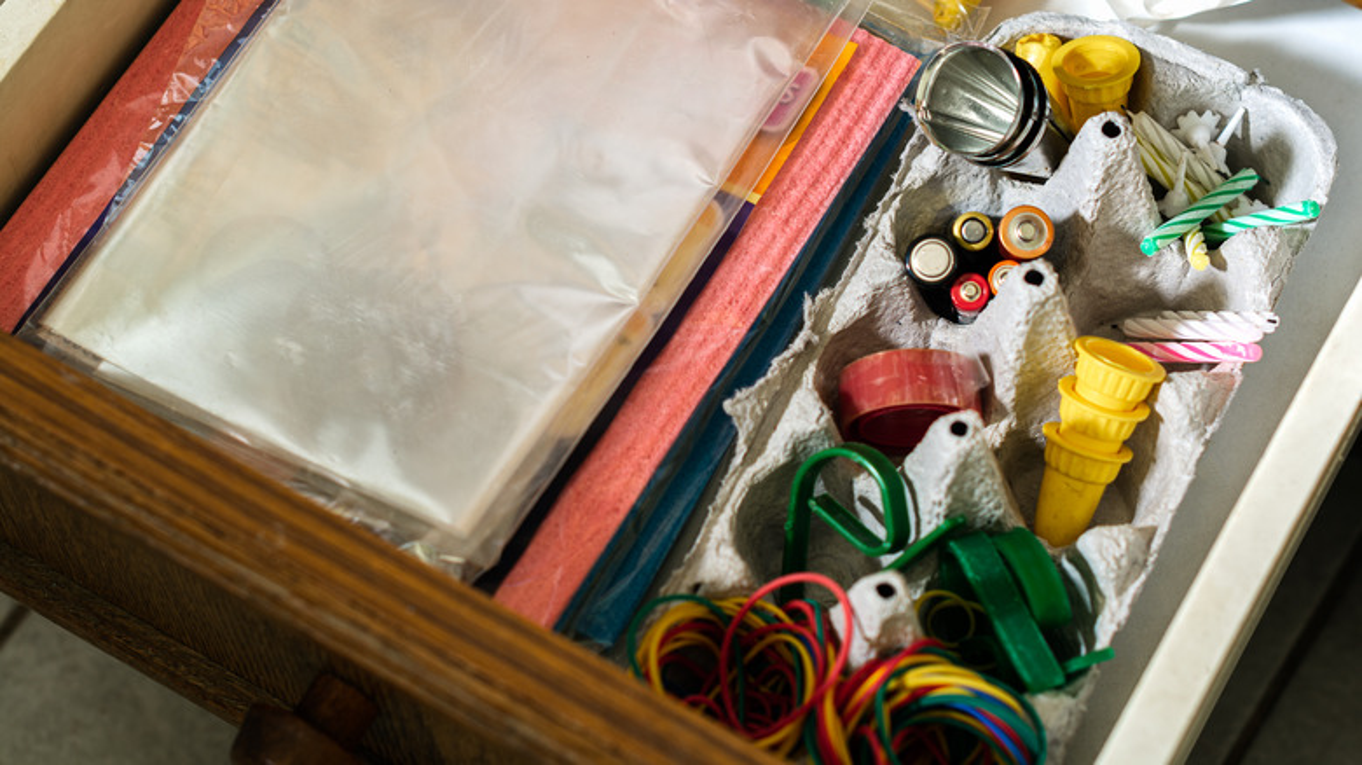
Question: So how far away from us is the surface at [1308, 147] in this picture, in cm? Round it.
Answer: It's roughly 54 cm from the lens.

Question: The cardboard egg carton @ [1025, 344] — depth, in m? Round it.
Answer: Its depth is about 0.52 m.

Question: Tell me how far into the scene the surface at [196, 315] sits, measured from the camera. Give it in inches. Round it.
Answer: Estimated at 21 in.

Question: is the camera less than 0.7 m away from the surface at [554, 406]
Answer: Yes.

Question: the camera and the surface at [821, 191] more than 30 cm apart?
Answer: Yes.

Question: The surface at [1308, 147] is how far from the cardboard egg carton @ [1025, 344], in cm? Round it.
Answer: Looks like 12 cm.

